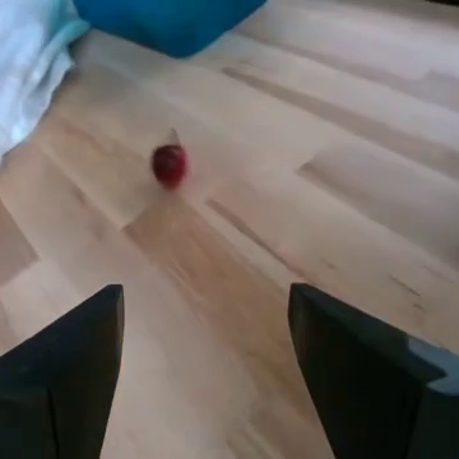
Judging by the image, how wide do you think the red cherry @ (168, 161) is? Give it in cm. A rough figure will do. 2 cm
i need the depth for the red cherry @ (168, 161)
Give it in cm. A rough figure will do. 23 cm
